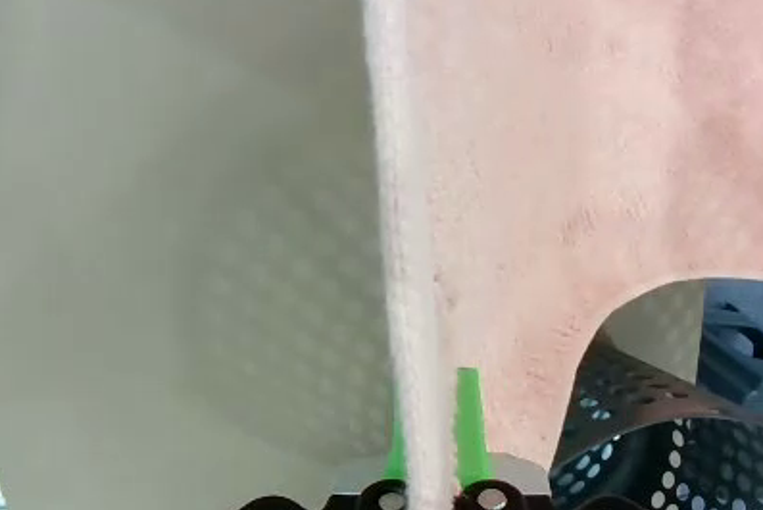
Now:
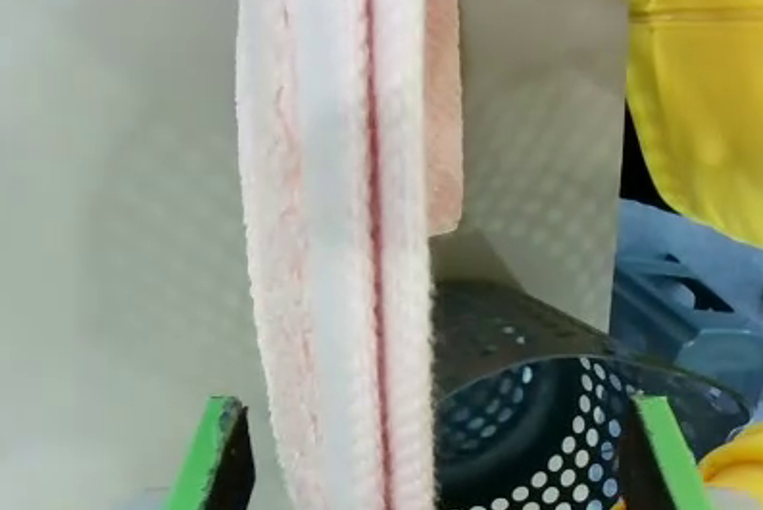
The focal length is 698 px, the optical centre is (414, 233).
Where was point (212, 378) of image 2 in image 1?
[307, 438]
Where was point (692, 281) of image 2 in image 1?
[752, 330]
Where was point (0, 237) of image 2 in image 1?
[92, 294]
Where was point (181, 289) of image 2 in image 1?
[280, 349]
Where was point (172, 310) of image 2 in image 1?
[269, 370]
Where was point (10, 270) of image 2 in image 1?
[101, 327]
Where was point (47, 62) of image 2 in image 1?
[144, 117]
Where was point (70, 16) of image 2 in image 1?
[168, 71]
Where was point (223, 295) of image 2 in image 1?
[323, 355]
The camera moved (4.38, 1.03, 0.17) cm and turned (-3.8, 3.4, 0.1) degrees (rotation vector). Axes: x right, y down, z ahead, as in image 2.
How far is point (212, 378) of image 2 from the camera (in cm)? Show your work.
In image 1: (307, 438)
Lens distortion: too large to triangulate
Depth ≈ 51.7 cm
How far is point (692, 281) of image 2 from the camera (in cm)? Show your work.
In image 1: (752, 330)
Lens distortion: too large to triangulate
Depth ≈ 150.3 cm
